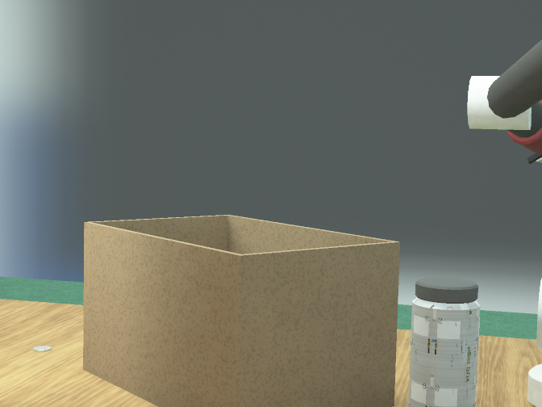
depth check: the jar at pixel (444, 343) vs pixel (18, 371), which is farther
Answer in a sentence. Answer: Checking the jar at pixel (444, 343) against pixel (18, 371), the farther from the camera turns out to be pixel (18, 371).
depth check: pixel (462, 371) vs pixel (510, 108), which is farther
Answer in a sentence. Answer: Checking pixel (462, 371) against pixel (510, 108), the farther from the camera turns out to be pixel (510, 108).
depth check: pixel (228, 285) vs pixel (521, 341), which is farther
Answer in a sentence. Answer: Checking pixel (228, 285) against pixel (521, 341), the farther from the camera turns out to be pixel (521, 341).
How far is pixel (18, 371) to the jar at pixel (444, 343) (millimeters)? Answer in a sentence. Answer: The actual distance between pixel (18, 371) and the jar at pixel (444, 343) is close to 496mm.
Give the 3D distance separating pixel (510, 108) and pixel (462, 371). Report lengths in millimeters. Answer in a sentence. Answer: As the crow flies, pixel (510, 108) to pixel (462, 371) is 479mm.
